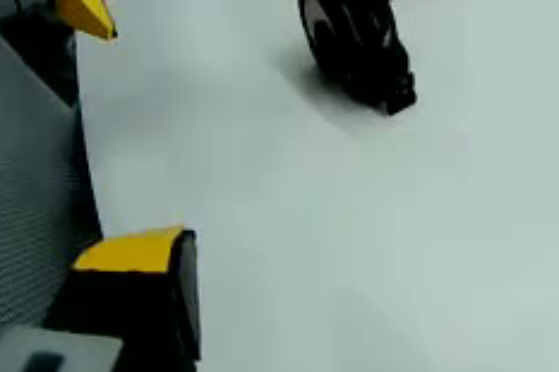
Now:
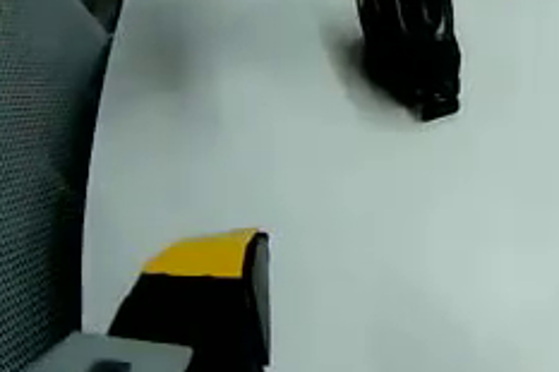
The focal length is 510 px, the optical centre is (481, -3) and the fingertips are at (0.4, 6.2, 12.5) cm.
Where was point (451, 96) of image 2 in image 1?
[409, 89]
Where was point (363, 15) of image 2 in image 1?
[313, 40]
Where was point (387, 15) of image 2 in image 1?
[341, 31]
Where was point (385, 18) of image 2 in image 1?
[339, 34]
